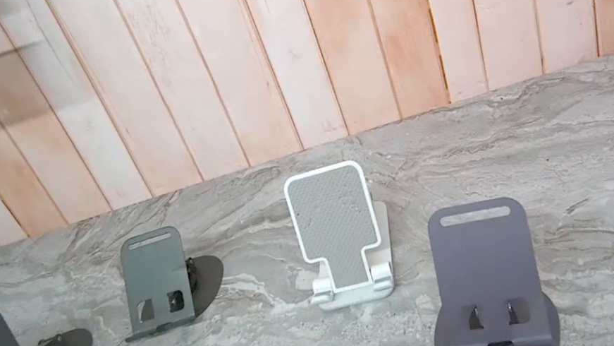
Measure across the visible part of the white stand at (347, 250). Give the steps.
Real size ≈ 10.9 cm
Edges: (325, 165), (361, 303)
Apparent size = √((361 − 325)² + (303 − 165)²) = 143 px
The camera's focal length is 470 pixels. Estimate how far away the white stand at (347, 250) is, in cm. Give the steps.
Depth = focal length × real size / apparent size = 470 × 10.9 / 143 = 35.8 cm
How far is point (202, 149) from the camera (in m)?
0.633
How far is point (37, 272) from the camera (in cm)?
58.3
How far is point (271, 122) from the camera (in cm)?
61.8
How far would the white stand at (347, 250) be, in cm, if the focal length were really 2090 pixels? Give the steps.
Depth = focal length × real size / apparent size = 2090 × 10.9 / 143 = 159.3 cm
